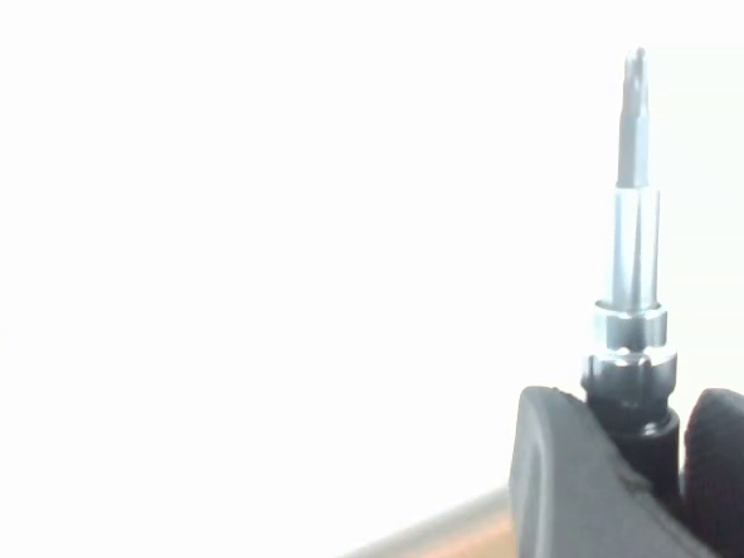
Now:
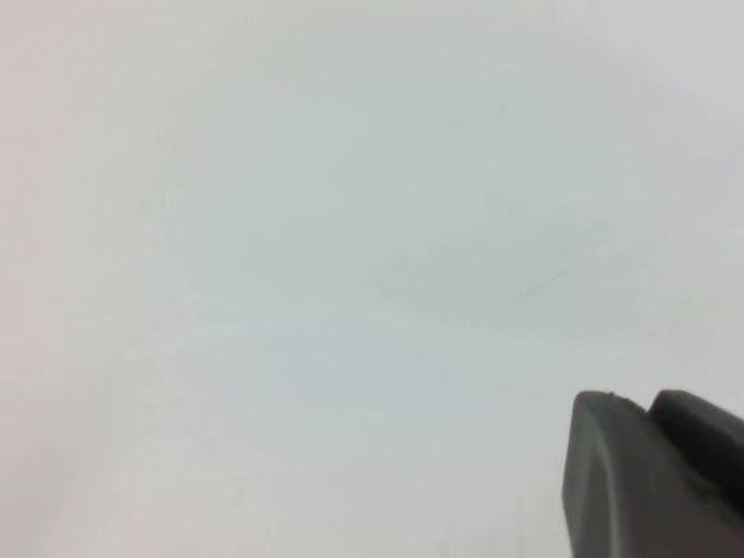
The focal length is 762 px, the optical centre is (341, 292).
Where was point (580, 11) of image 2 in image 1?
out of view
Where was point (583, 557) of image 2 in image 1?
on the gripper
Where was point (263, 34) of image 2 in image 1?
out of view
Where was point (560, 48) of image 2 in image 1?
out of view
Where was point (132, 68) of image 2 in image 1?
out of view
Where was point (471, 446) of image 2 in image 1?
out of view
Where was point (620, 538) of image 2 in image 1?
on the gripper
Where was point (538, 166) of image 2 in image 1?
out of view
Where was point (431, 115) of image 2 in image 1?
out of view
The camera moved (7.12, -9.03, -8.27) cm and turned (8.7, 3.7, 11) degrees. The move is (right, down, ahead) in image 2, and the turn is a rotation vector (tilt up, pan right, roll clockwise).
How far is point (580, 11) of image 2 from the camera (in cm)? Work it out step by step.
Same point in image 1: out of view, so can't triangulate
Estimated depth ≈ 35.0 cm
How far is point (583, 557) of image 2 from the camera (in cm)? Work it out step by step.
Same point in image 1: it moves with the camera, so can't triangulate
Estimated depth ≈ 10.3 cm
